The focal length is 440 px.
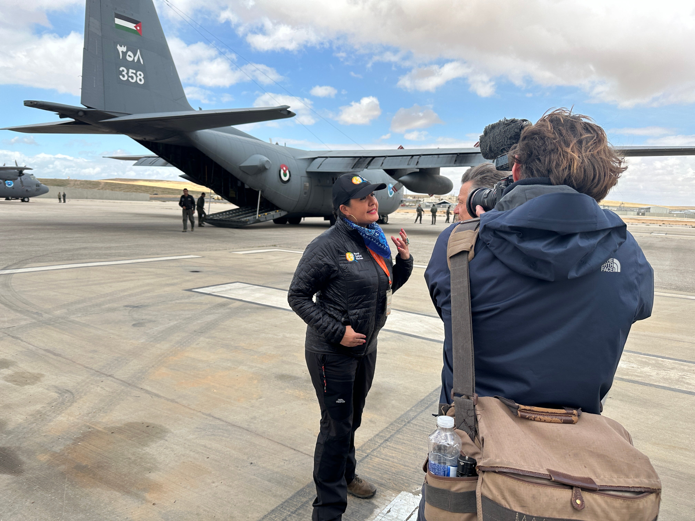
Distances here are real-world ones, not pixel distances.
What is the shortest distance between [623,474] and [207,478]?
90.9 inches

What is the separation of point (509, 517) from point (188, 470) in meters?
2.23

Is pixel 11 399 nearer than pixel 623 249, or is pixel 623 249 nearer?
pixel 623 249

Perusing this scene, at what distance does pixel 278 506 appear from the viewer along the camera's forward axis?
8.05 feet

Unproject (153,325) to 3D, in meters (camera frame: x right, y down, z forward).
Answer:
(-2.50, 0.83, 5.63)

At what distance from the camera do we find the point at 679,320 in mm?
6875

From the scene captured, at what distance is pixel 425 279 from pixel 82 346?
460 centimetres

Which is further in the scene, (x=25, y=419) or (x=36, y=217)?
(x=36, y=217)

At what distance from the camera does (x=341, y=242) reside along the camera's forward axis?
2.56 meters

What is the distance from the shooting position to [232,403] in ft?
11.8

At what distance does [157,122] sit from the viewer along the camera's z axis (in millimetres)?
14445

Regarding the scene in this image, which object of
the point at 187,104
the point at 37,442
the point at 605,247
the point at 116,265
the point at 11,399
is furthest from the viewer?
the point at 187,104

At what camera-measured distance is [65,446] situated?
2.95 meters

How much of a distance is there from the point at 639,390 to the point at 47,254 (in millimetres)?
12226

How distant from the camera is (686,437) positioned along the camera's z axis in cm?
327

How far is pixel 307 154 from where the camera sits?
2339cm

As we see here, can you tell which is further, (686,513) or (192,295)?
(192,295)

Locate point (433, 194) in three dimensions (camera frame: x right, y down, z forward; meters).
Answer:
(4.73, -3.61, 23.84)

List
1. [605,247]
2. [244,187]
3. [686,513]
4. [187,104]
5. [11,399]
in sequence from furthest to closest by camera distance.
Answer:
[244,187] → [187,104] → [11,399] → [686,513] → [605,247]

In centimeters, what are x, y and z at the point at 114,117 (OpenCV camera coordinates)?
(-786, -482, 1470)

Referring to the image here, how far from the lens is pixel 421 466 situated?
114 inches

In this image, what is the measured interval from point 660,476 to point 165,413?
3.54 m

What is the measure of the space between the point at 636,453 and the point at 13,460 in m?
3.40
